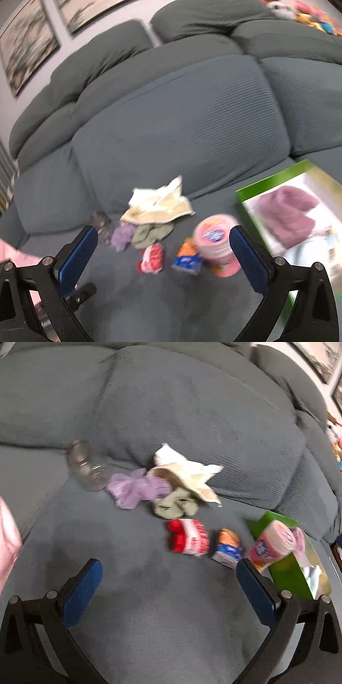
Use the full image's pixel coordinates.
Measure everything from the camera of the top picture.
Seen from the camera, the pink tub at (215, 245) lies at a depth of 7 in.
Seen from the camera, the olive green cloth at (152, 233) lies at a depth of 14 in.
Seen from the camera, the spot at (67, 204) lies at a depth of 21 in.
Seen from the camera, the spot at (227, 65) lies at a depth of 14 in.
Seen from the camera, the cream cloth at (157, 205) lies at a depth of 16 in.
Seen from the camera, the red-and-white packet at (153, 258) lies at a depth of 11 in.
